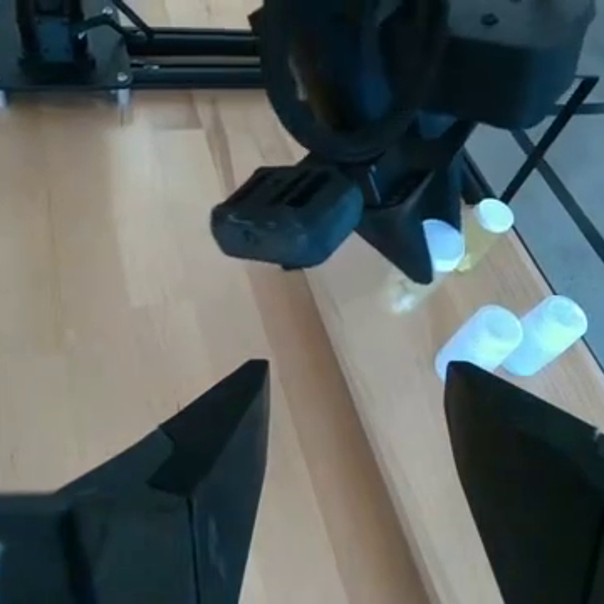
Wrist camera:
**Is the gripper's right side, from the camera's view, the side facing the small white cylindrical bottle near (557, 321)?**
yes

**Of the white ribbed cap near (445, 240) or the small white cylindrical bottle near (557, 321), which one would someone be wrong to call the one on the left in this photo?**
the small white cylindrical bottle

